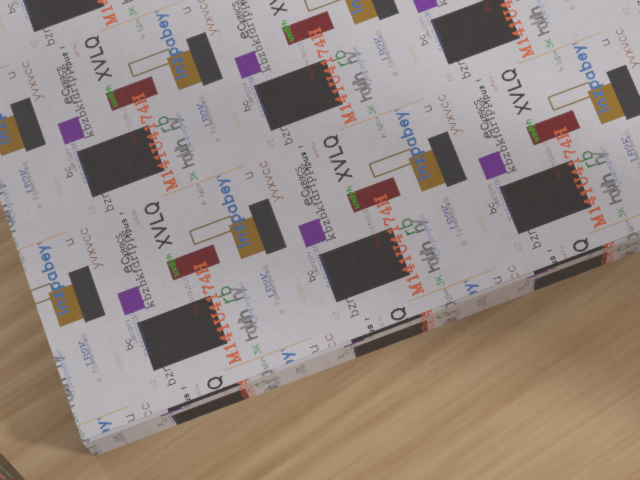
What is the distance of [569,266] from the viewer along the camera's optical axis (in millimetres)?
706

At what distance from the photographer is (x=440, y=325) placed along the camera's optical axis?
28.24 inches

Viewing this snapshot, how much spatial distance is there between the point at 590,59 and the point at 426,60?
0.171ft

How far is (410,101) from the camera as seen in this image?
0.718m

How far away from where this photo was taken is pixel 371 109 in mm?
718

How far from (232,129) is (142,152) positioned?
3.0 cm

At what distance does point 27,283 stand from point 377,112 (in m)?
0.127

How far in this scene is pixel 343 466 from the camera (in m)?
0.708

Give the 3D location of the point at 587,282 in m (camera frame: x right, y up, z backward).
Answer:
(0.085, -0.014, -0.719)

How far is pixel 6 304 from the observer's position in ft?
2.400

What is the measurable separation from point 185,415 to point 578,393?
0.407 feet

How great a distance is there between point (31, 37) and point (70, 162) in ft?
0.150

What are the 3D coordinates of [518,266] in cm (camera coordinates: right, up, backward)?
(6.2, -0.8, -70.0)

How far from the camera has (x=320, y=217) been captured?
71.0cm

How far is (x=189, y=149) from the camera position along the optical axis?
719mm

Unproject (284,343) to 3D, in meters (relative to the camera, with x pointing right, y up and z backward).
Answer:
(-0.011, -0.032, -0.699)

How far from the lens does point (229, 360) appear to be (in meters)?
0.699

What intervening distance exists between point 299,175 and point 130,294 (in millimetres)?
65
